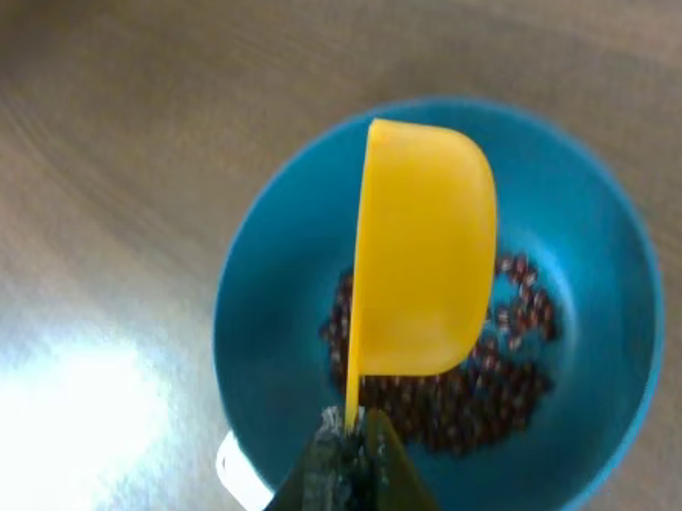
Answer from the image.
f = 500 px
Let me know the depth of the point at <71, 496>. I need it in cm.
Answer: 34.9 centimetres
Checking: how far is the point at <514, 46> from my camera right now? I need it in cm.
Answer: 31.2 centimetres
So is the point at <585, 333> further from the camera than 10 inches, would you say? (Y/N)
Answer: N
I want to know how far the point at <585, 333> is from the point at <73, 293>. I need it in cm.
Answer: 37.7 centimetres
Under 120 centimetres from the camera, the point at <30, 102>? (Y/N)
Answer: Y
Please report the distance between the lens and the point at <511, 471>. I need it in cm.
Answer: 19.4 centimetres
